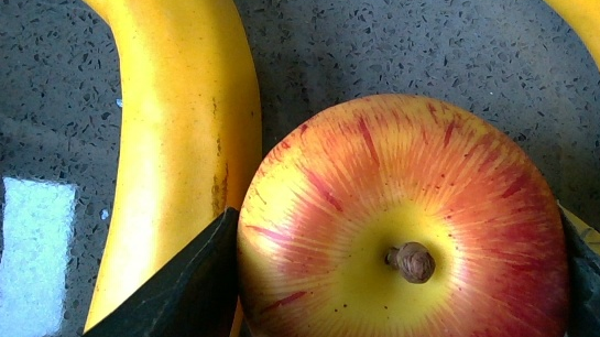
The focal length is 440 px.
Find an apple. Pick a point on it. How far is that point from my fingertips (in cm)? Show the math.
Where the fingertips would meet: at (390, 223), depth: about 10.2 cm
Apple: at (402, 261), depth: about 7.7 cm
Ahead = object depth - fingertip depth = 7.7 - 10.2 = -2.5 cm
Right of the fingertips: about 0.0 cm
Down from the fingertips: about 0.2 cm
Straight-line distance = sqrt(ahead^2 + right^2 + down^2) = sqrt((-2.5)^2 + 0.0^2 + 0.2^2) = 2.5 cm
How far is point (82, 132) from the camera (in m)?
0.15
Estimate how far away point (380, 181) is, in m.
0.08
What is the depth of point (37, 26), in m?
0.16
